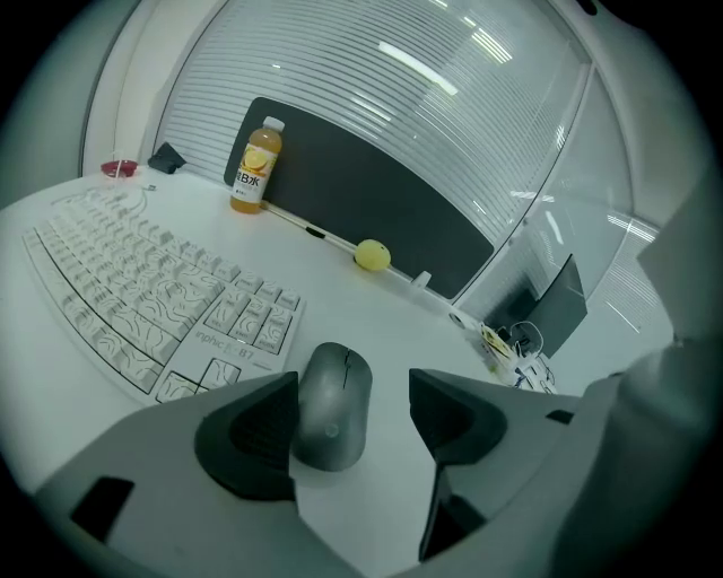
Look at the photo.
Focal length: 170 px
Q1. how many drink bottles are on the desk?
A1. There is one drink bottle on the desk.

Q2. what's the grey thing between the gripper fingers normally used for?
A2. It's a computer mouse, used to move the cursor and click on things on a screen.

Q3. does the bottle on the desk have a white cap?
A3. Yes, the bottle has a white cap.

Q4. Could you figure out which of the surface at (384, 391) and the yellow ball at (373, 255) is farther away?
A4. the yellow ball at (373, 255)

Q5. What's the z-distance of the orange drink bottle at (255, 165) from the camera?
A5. 23.6 cm

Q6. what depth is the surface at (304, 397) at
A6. 10.8 cm

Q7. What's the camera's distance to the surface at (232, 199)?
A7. 26.3 cm

